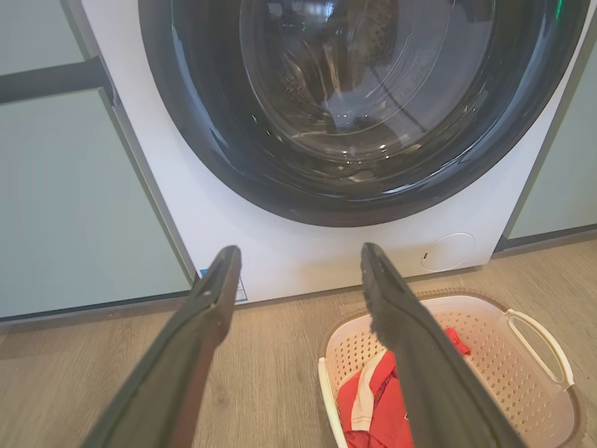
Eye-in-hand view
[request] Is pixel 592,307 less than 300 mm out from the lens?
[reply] no
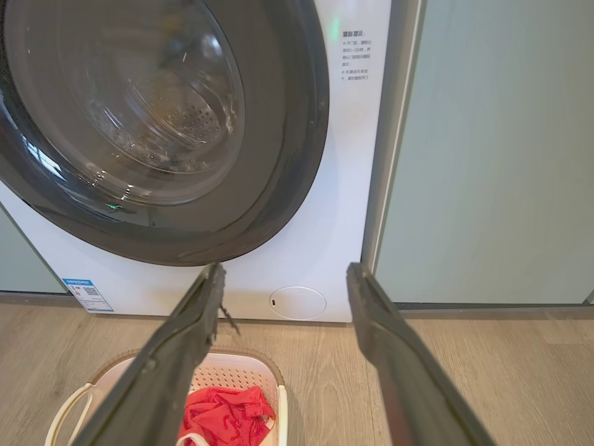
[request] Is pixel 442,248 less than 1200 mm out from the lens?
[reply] yes
